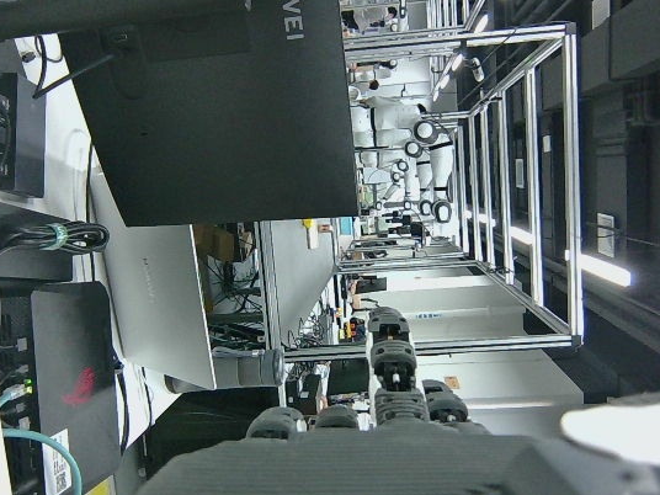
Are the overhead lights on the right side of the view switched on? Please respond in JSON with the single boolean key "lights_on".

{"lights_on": true}

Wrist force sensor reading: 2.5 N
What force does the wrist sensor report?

The wrist force sensor reports 2.5 N.

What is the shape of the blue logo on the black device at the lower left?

The logo is red, not blue.

Looking at this photo, what's the depth of pixel (266, 54)? Measure in millimeters. No need to be exact. Spell it out.

Six hundred nineteen millimetres

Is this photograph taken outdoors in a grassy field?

No, the photograph shows an indoor space with equipment and metal frames.

